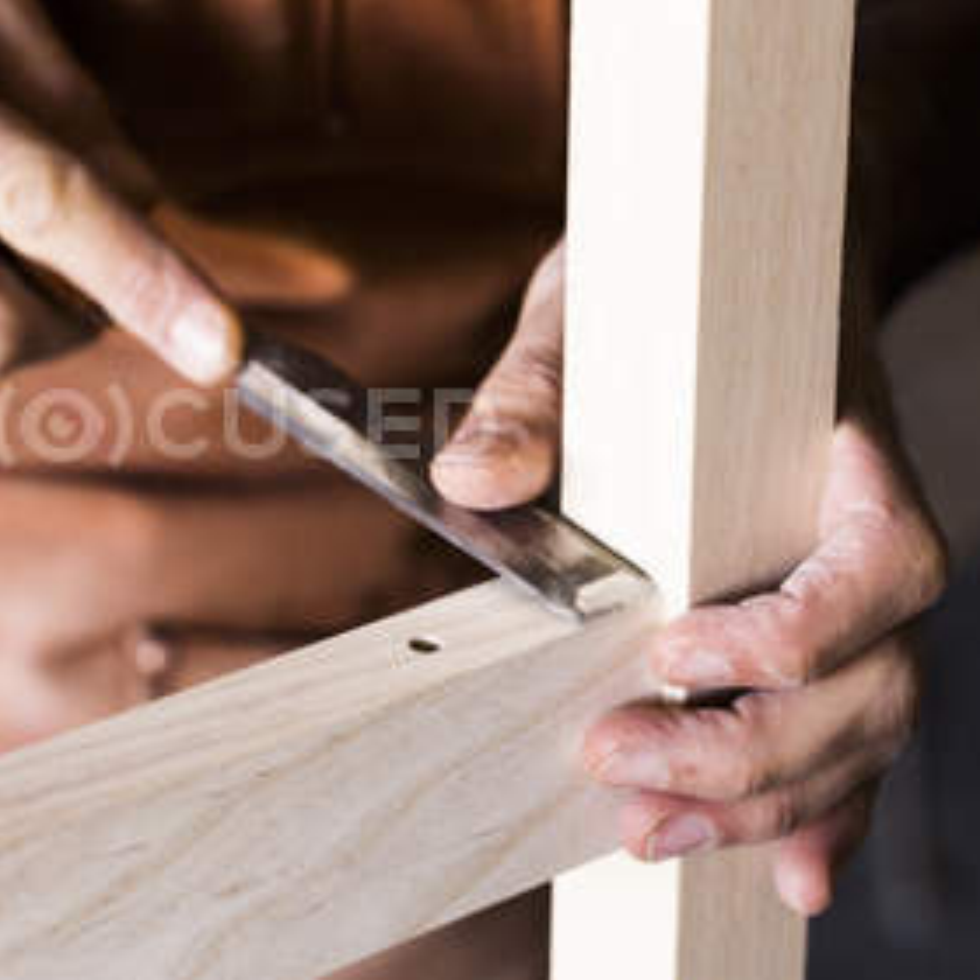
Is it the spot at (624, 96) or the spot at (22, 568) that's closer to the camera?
the spot at (624, 96)
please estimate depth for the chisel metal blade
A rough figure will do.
77 centimetres
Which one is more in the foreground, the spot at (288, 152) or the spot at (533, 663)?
the spot at (533, 663)
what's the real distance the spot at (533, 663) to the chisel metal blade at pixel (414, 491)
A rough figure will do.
7 centimetres
